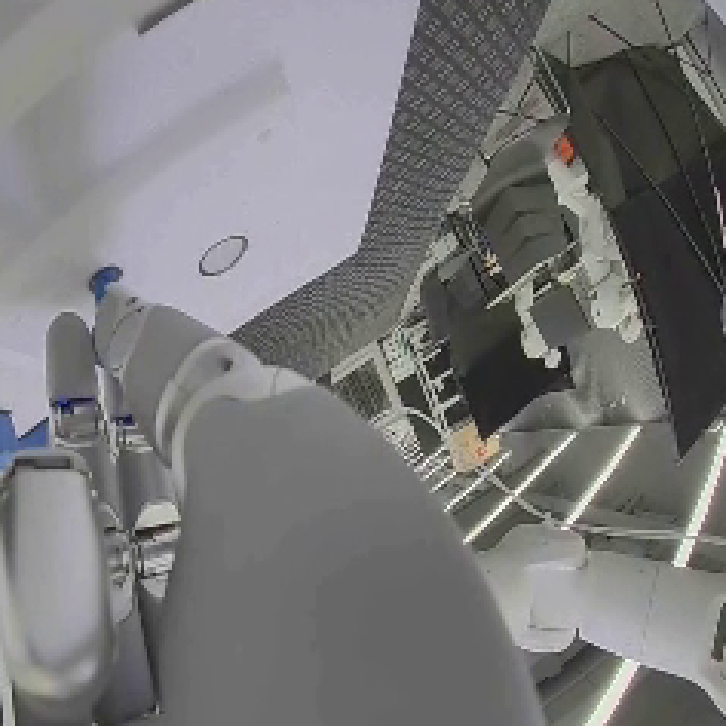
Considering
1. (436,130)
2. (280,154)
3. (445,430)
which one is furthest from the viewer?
(445,430)

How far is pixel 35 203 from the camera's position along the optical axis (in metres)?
0.08

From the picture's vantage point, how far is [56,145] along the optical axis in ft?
0.24

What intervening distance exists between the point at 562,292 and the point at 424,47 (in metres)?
2.16

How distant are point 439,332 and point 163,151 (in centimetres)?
187.5

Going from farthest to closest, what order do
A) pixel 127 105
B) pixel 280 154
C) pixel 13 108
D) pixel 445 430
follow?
pixel 445 430
pixel 280 154
pixel 127 105
pixel 13 108

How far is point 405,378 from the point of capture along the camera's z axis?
3283 mm

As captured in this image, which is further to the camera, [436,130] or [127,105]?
[436,130]

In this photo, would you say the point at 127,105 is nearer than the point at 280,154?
Yes

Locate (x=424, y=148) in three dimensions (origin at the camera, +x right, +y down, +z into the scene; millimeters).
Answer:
(35, -88, 211)

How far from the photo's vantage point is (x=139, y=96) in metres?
0.08

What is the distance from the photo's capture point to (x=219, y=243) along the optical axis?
0.15 m

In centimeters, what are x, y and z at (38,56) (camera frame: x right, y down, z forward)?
(-5.6, -5.1, 5.6)

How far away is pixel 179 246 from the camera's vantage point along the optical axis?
0.444 ft

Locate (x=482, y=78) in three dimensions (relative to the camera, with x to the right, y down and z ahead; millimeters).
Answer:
(61, -107, 185)

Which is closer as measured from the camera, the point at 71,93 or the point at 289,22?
the point at 71,93

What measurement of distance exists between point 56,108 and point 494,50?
176 millimetres

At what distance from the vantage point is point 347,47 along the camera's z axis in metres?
0.12

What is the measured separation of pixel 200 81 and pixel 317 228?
112mm

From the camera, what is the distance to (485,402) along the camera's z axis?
2.68m

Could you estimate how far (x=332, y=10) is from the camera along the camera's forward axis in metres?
0.10

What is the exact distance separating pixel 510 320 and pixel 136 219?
2615 mm

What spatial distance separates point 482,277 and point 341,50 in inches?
83.43
